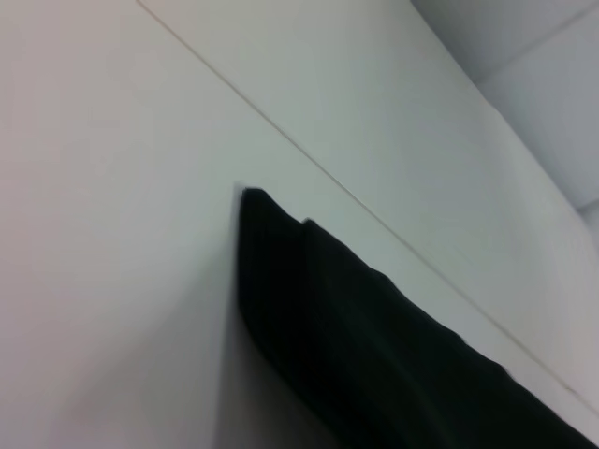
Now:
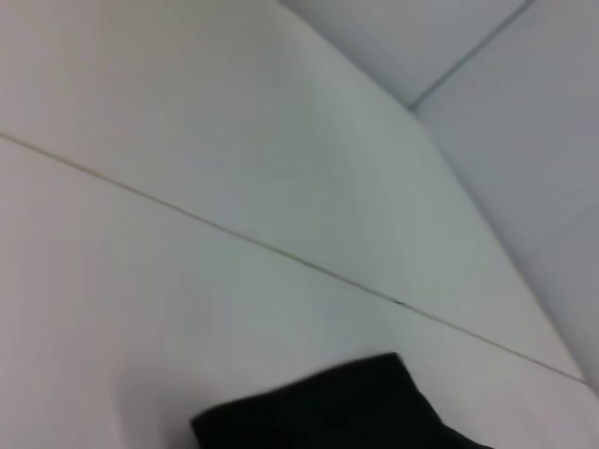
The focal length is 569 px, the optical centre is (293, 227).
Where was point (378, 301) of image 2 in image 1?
[543, 376]
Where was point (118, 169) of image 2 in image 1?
[406, 236]
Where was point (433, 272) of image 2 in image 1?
[580, 364]
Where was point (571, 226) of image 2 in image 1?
out of view
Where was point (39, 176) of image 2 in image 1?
[376, 235]
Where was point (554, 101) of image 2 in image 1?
out of view
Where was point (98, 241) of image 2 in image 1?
[401, 285]
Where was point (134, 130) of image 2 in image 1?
[411, 208]
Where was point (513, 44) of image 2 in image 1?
out of view
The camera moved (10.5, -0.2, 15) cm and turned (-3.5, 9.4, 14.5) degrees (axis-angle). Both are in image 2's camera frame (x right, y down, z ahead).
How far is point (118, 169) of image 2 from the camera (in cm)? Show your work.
Match in image 1: (406, 236)
Lens distortion: small
With the camera's turn undone = (406, 236) rotated by (3.5, -9.4, -14.5) degrees = (307, 185)
Parallax in x = 307 - 118 = 189 px
Pixels from centre = 307 - 293 = 14 px
Depth = (focal length · move right - pixels from centre · move ahead) / parallax = (569 · 10.5 - 14 · 15) / 189 = (5974.5 - 210) / 189 = 5764.5 / 189 = 30.5 cm
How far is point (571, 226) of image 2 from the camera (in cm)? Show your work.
Match in image 1: out of view, so can't triangulate
Depth by eye ≈ 88.8 cm
